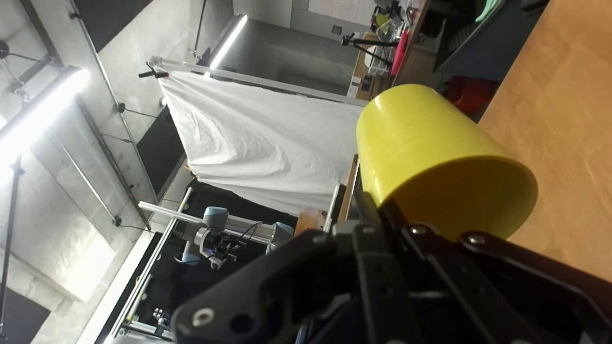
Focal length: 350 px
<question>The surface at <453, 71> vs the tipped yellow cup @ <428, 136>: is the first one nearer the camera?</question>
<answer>No</answer>
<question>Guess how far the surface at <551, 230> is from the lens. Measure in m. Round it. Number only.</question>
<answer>0.41</answer>
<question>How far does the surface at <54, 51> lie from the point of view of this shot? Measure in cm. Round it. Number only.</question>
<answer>337</answer>
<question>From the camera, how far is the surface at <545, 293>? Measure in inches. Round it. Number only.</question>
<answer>4</answer>
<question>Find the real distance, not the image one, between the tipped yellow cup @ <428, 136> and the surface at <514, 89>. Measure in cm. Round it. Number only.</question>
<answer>55</answer>
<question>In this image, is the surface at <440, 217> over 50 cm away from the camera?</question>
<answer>No</answer>
